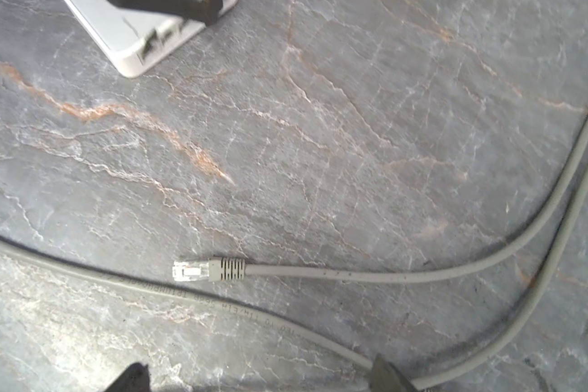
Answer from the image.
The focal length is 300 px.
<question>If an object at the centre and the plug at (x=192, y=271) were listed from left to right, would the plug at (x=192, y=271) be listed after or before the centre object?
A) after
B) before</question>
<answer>B</answer>
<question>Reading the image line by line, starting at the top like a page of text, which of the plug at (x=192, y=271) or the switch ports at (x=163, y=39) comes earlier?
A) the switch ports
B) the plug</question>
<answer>A</answer>
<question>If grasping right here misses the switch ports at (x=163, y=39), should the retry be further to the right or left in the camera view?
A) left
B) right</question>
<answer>A</answer>
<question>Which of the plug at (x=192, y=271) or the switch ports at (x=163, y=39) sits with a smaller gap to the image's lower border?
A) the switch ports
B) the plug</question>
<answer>B</answer>
